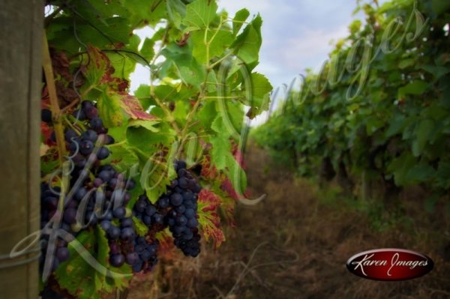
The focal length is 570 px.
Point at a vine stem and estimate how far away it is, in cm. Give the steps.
Pixel: (52, 97)
Edge pixels: (43, 33), (63, 160)
Size in pixels = sqrt((63 - 43)^2 + (160 - 33)^2) = 129 px
Real size ≈ 15.9 cm
Distance from the camera = focal length * real size / size in pixels = 570 * 15.9 / 129 = 70.3 cm
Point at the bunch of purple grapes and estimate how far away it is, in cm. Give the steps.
Pixel: (87, 187)
Edge pixels: (55, 268), (94, 106)
Size in pixels = sqrt((94 - 55)^2 + (268 - 106)^2) = 167 px
Real size ≈ 21.2 cm
Distance from the camera = focal length * real size / size in pixels = 570 * 21.2 / 167 = 72.4 cm
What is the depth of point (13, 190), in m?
0.595
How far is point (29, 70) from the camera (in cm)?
60.3
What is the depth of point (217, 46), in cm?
91.0
